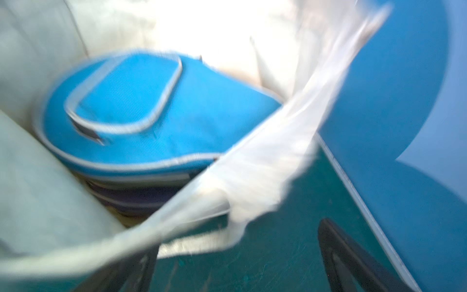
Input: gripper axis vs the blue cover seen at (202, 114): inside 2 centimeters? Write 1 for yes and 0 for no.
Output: 0
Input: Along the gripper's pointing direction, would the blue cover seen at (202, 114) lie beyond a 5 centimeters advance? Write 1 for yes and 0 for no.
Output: 1
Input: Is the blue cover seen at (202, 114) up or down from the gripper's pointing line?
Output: up
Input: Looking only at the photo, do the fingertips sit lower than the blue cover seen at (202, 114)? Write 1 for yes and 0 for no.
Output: 1
